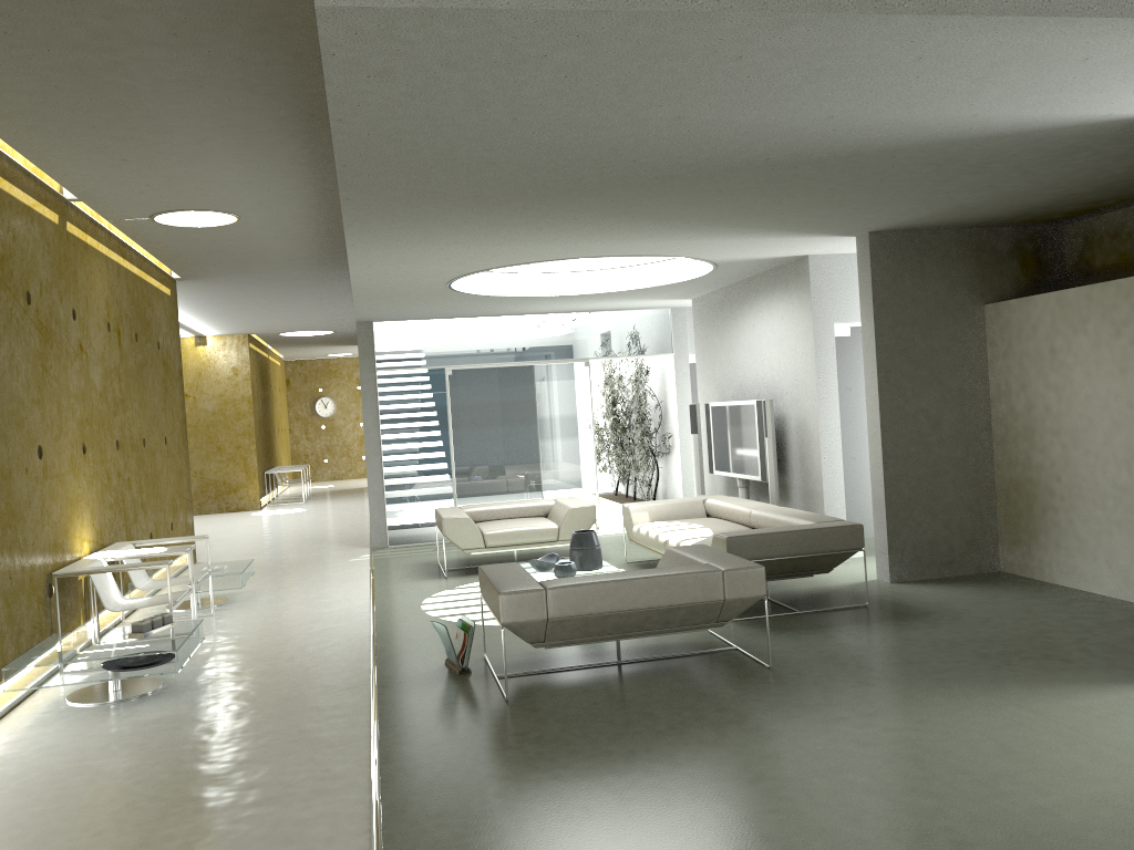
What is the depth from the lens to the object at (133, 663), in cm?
570.6
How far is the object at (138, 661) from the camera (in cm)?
570.6
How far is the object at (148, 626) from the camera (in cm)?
605.6
